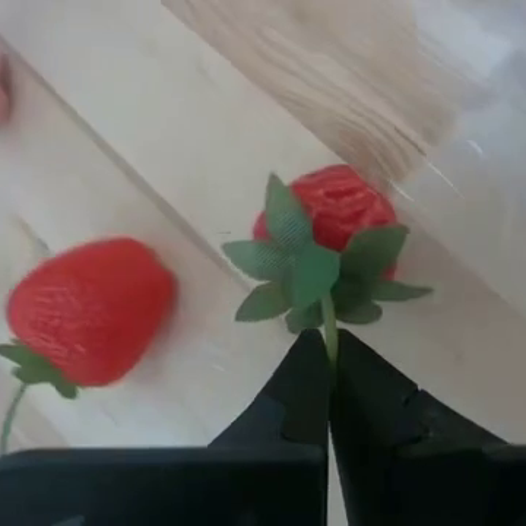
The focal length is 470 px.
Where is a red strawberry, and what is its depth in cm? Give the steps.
Pixel: (91, 306)
Opposite edges: (47, 360), (141, 242)
Span in pixels = sqrt((141 - 47)**2 + (360 - 242)**2) = 151 px
True span ~ 4.2 cm
Distance = focal length * true span / span in pixels = 470 * 4.2 / 151 = 13.1 cm
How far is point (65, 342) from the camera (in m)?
0.123
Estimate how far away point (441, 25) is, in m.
0.110
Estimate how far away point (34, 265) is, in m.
0.166
